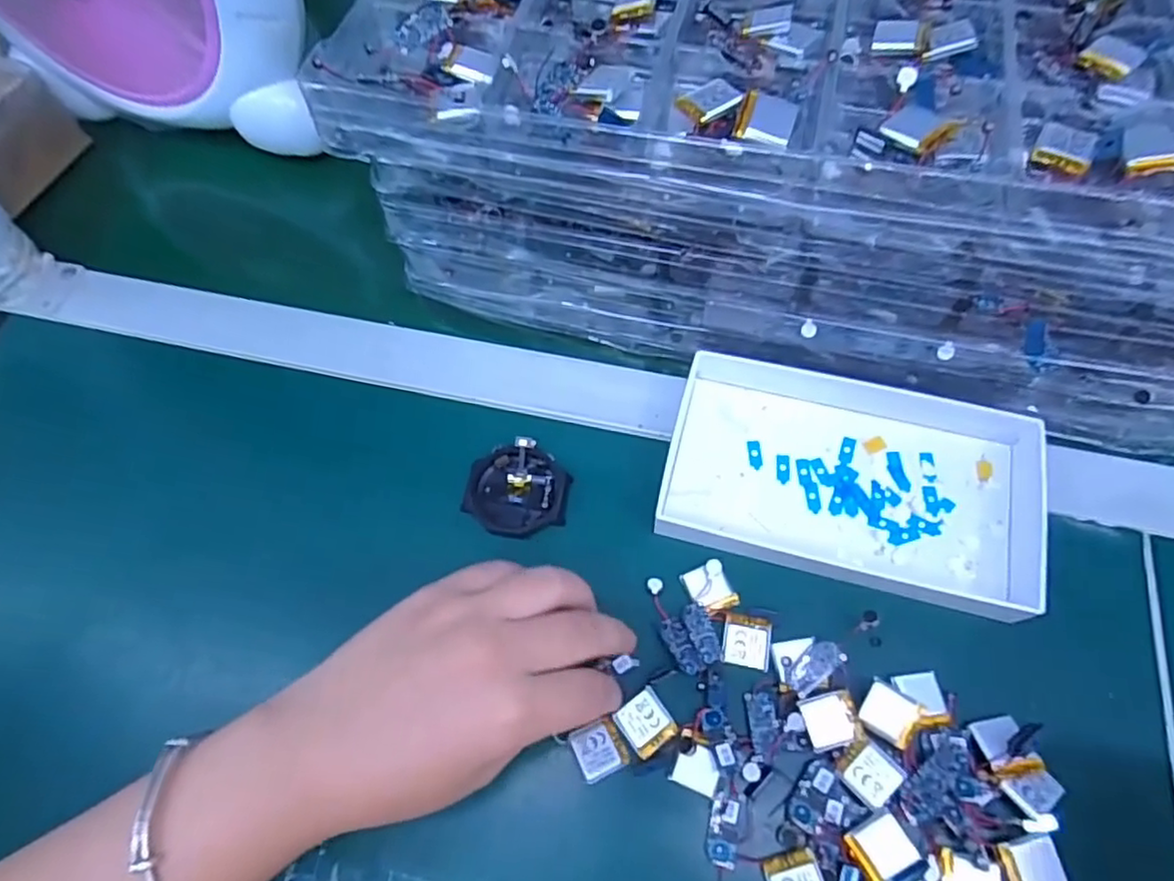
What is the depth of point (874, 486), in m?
0.320
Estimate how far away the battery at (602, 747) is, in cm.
28.4
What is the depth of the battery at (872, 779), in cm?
27.5
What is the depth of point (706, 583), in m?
0.311
